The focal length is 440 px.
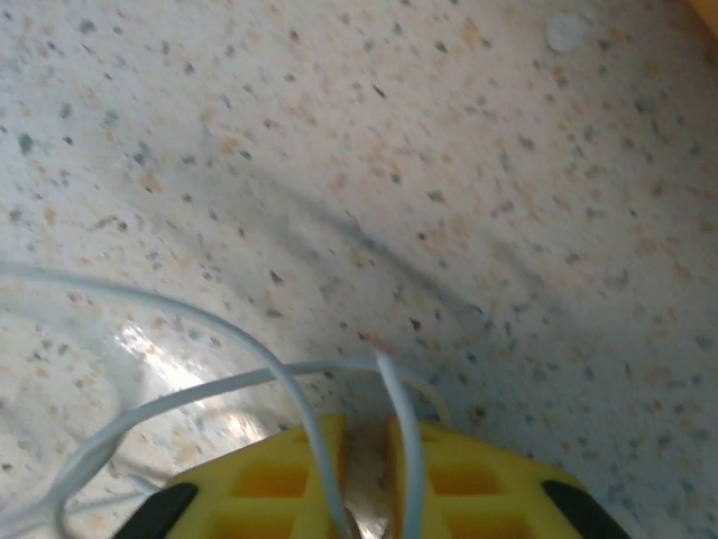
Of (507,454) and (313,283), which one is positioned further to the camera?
(313,283)

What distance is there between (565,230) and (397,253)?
3.4 cm

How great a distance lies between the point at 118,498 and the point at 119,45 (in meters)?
0.101

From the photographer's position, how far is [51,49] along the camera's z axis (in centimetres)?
9.4

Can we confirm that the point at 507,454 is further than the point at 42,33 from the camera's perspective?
No

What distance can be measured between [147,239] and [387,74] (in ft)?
0.203

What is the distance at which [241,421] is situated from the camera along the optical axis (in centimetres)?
9.6

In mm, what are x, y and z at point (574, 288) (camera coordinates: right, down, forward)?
(43, 3, 89)

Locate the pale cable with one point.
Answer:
(407, 429)

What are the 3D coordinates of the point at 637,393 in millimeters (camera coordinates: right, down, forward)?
(57, 24, 89)

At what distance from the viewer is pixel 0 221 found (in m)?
0.098

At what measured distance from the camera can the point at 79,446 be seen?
0.327 ft

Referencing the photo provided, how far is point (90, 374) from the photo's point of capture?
0.323 feet

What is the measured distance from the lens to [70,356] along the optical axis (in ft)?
0.323

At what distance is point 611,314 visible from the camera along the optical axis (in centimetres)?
8.8

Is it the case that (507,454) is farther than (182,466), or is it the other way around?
(182,466)

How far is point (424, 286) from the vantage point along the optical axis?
91mm
